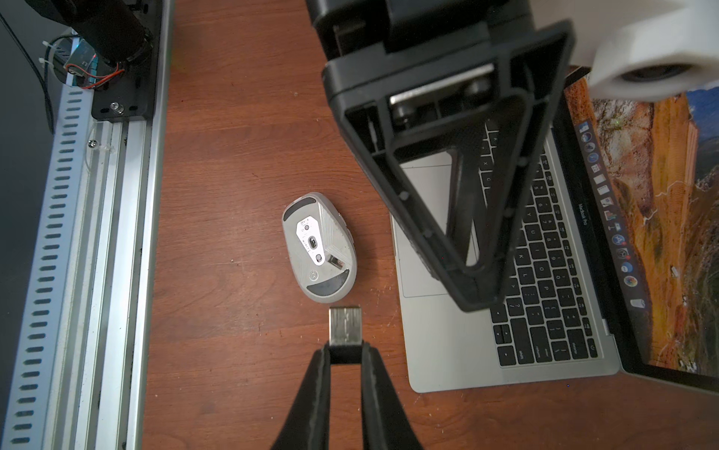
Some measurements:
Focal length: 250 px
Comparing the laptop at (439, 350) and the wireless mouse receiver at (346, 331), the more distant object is the laptop.
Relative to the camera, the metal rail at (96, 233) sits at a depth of 288mm.
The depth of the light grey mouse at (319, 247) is 246mm.
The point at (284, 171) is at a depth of 303mm.
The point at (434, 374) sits 256mm from the camera.
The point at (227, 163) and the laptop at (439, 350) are 309mm apart.
